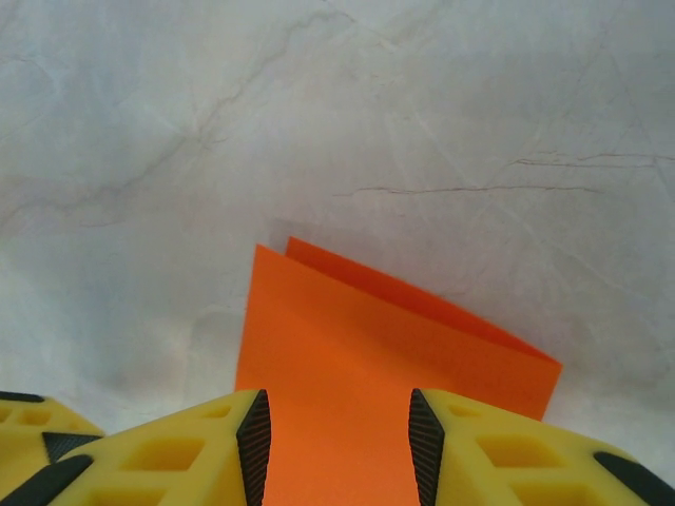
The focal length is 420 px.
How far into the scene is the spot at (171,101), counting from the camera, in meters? 0.173m
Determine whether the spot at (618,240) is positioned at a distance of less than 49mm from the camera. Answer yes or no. no
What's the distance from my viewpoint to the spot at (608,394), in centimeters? 10.1cm
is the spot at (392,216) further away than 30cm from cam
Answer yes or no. no
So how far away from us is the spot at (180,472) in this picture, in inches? 2.4in
